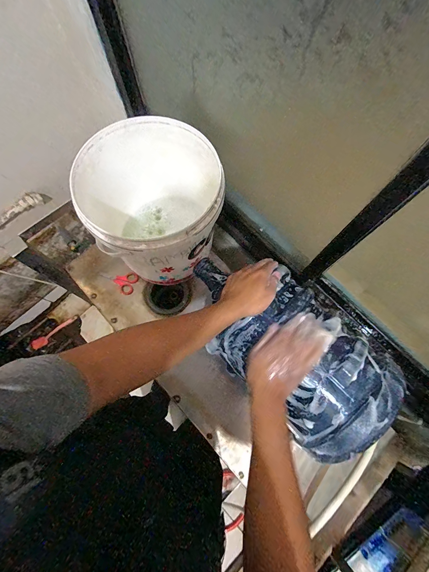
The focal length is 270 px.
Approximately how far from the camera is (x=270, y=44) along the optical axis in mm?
338

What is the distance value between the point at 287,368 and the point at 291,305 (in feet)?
0.406

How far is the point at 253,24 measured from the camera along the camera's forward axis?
0.338m

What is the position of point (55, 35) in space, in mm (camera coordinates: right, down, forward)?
(-502, -790, 845)

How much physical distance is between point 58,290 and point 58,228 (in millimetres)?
424

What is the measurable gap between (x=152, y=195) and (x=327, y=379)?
24.96 inches

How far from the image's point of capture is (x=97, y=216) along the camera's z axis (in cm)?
71.3

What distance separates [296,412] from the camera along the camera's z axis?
1.637 ft

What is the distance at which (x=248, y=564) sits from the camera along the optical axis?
0.342m

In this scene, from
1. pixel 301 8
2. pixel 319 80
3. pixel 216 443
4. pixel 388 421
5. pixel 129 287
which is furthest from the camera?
pixel 129 287

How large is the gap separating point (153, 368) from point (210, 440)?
0.376 meters

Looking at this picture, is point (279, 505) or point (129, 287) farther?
point (129, 287)

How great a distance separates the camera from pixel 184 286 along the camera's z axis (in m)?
0.784

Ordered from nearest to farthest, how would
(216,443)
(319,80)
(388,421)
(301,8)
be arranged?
1. (301,8)
2. (319,80)
3. (388,421)
4. (216,443)

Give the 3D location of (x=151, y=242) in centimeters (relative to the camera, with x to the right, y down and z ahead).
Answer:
(-11.8, -8.1, 50.0)

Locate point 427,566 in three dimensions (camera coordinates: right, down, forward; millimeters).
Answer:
(359, 473, 451)

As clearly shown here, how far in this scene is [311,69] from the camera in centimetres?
32.9

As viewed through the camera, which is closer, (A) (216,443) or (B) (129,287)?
(A) (216,443)

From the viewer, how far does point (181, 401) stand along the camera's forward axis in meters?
0.694

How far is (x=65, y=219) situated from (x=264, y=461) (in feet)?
3.795

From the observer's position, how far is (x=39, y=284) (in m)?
1.272

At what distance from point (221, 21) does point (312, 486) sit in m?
0.919

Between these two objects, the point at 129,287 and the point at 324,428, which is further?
the point at 129,287
